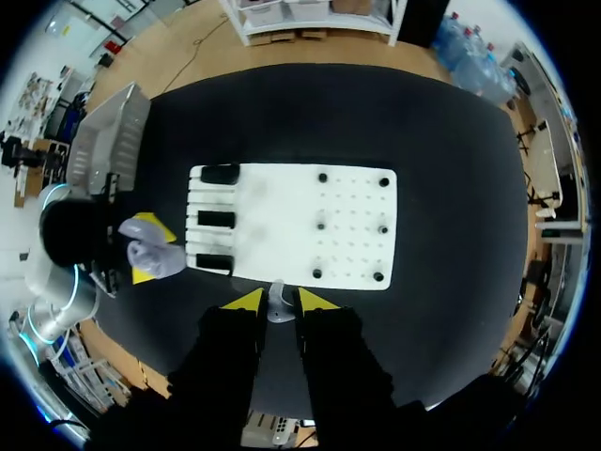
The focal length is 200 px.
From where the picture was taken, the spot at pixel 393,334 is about 9 in away.
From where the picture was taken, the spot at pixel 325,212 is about 10 in away.
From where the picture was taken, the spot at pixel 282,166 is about 10 in away.
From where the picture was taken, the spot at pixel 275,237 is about 10 in away.
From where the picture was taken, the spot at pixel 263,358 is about 10 in away.
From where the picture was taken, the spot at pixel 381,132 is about 9 in away.
